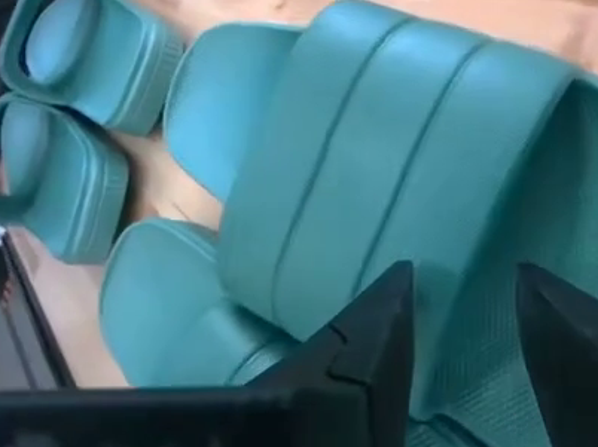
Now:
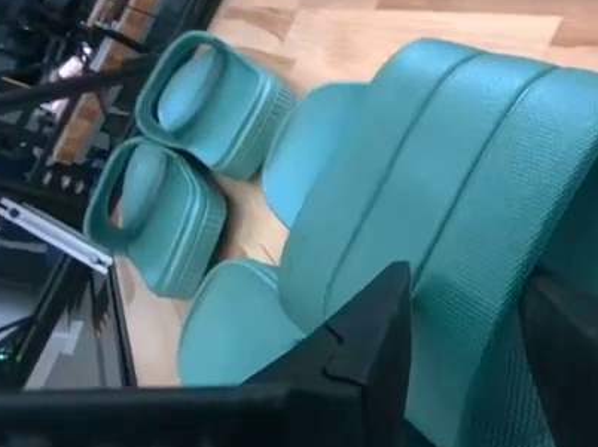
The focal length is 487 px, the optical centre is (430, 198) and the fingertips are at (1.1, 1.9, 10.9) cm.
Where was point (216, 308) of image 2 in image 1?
[134, 271]
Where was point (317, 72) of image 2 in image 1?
[206, 13]
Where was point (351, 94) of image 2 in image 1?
[249, 39]
